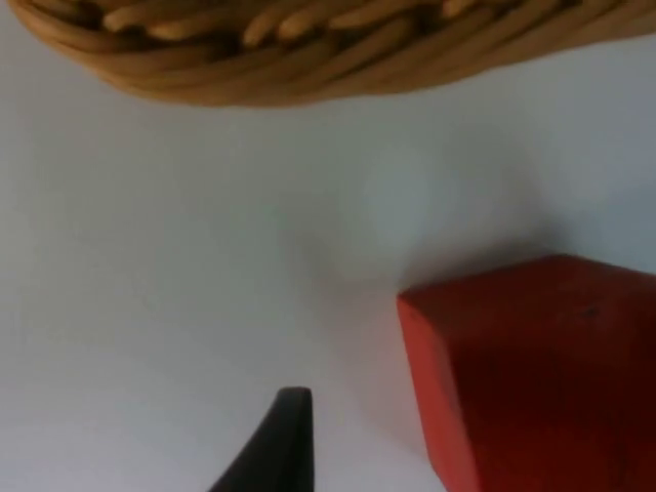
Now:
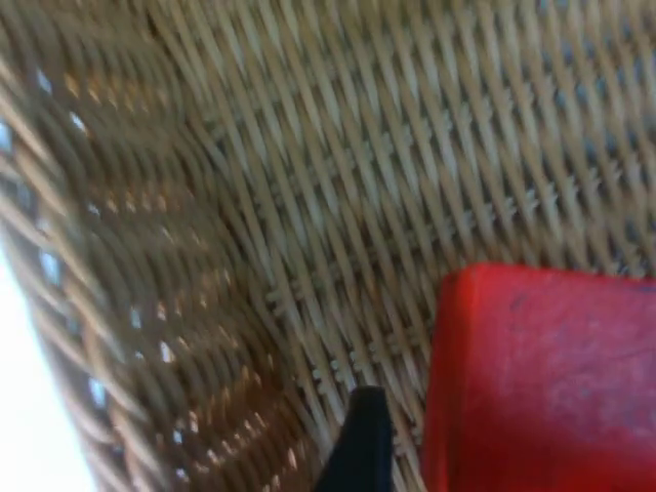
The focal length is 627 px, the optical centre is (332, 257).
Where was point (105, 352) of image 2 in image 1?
out of view
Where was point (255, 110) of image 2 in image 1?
out of view
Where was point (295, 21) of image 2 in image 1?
out of view
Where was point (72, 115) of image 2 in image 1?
out of view
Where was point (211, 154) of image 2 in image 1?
out of view
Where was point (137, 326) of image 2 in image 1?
out of view
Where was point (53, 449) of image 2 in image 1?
out of view
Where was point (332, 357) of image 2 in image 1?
out of view
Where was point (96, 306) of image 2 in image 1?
out of view
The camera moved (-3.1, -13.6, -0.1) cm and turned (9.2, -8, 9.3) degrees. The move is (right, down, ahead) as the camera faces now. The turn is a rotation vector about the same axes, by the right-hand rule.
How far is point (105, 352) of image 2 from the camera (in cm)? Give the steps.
In image 1: out of view, so can't triangulate
Estimated depth: about 11.0 cm
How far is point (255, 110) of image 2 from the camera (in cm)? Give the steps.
In image 1: out of view, so can't triangulate
Estimated depth: about 16.5 cm
